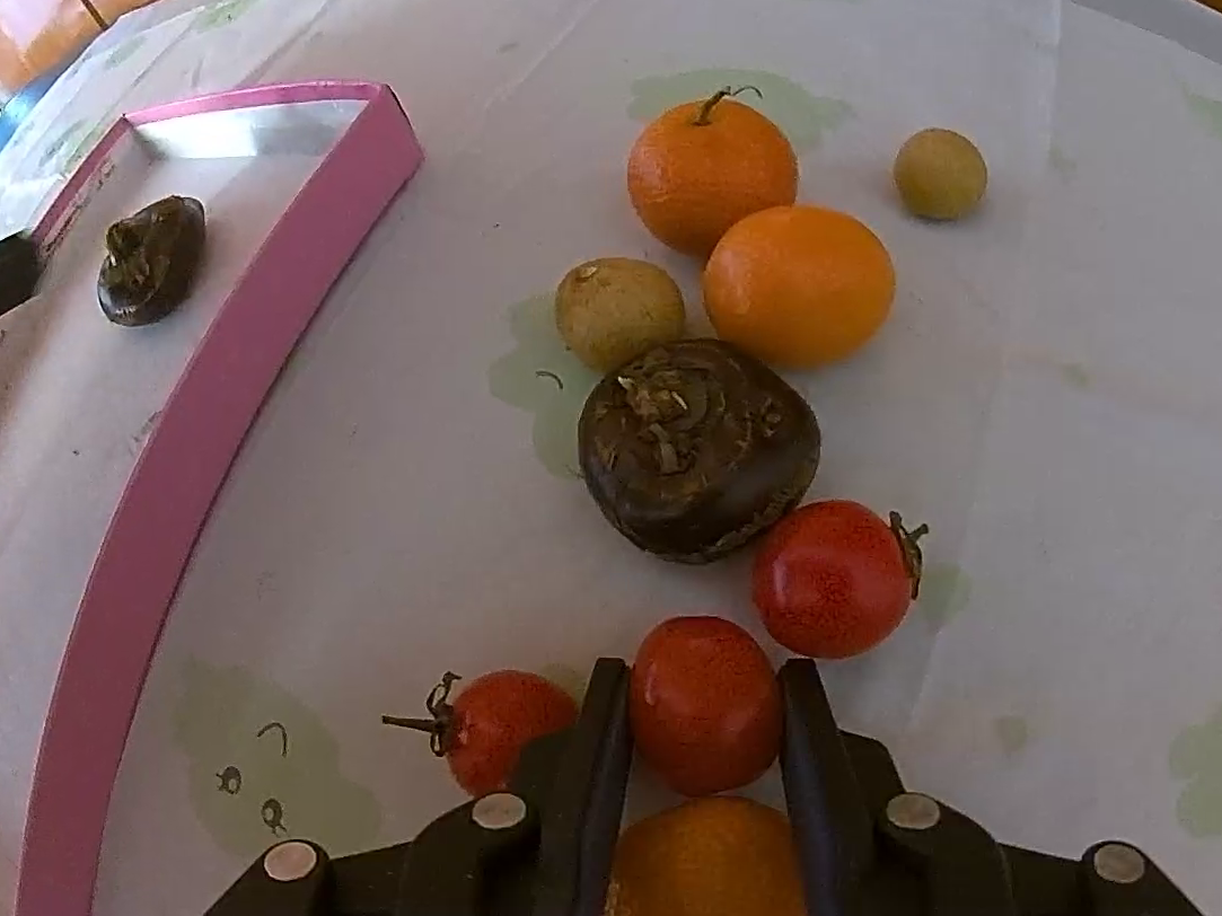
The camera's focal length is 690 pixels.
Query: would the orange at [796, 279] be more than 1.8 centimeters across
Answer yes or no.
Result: yes
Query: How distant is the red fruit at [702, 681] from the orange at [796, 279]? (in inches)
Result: 3.0 inches
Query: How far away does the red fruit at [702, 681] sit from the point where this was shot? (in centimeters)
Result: 10.3 centimeters
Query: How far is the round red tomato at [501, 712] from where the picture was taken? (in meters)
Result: 0.108 meters
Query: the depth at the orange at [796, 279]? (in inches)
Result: 5.1 inches
